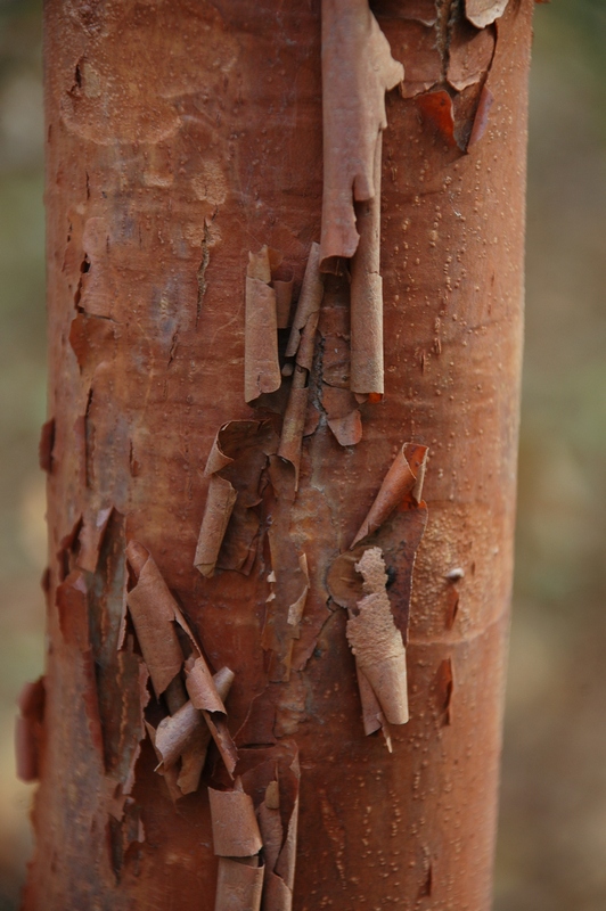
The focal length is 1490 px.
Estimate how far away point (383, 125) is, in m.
0.422
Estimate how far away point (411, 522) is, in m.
0.448
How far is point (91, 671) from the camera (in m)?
0.465
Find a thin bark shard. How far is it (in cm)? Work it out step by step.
Position in the image: (368, 293)
Edges: (363, 393), (379, 133)
Size in the image = √((379 − 363)² + (393 − 133)²) = 260 px
True size ≈ 7.5 cm
Distance = focal length × true size / size in the image = 1490 × 7.5 / 260 = 43.0 cm
